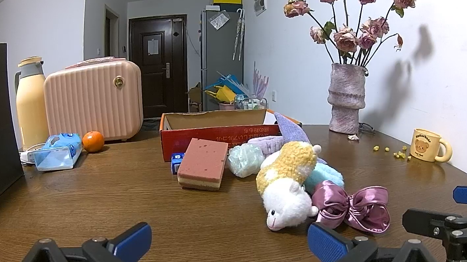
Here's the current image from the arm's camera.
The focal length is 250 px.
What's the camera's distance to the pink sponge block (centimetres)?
39.7 cm
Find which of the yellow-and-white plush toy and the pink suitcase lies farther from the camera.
the pink suitcase
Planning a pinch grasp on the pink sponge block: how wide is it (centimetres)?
7.2 cm
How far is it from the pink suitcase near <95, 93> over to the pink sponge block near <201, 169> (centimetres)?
44.1 cm
